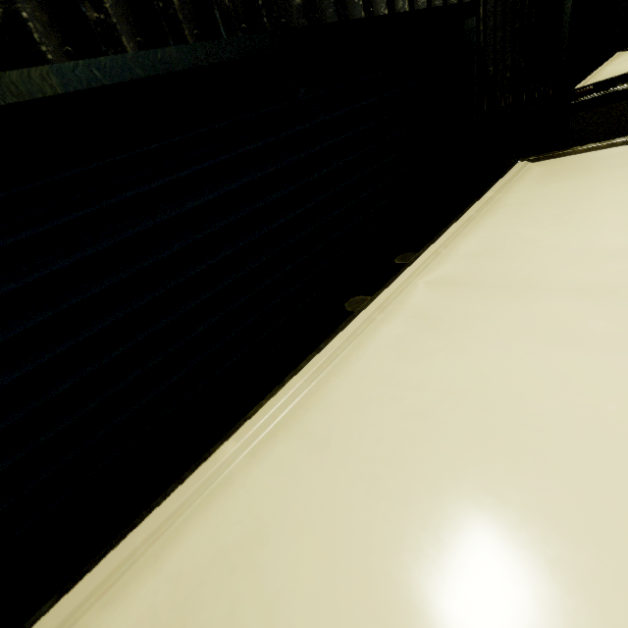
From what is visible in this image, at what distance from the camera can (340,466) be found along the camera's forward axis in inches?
23.9

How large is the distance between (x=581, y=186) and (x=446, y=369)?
1.15 metres

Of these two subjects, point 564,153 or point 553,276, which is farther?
point 564,153

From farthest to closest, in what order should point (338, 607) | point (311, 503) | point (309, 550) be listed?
1. point (311, 503)
2. point (309, 550)
3. point (338, 607)

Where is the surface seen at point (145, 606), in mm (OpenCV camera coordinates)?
(-278, 483, 518)

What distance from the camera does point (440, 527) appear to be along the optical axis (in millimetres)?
465

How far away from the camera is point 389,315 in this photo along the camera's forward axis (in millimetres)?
984

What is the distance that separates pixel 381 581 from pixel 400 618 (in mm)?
44

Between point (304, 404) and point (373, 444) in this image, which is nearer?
point (373, 444)

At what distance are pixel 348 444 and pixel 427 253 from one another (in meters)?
0.85

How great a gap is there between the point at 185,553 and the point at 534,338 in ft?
2.72

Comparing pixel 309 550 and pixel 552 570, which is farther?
pixel 309 550

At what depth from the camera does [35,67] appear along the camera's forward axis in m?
0.60

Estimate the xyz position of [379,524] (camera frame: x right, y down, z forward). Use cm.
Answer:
(10, 33, 50)

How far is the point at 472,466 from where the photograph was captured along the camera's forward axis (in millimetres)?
521

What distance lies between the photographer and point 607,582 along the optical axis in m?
0.36

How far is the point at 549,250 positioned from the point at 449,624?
994mm

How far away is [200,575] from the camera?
0.53m

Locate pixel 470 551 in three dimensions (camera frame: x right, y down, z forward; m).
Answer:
(0.21, 0.33, 0.43)

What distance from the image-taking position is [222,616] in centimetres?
47

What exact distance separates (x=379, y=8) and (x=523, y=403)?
1.55m

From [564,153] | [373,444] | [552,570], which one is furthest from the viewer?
[564,153]

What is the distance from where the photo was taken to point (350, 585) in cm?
45
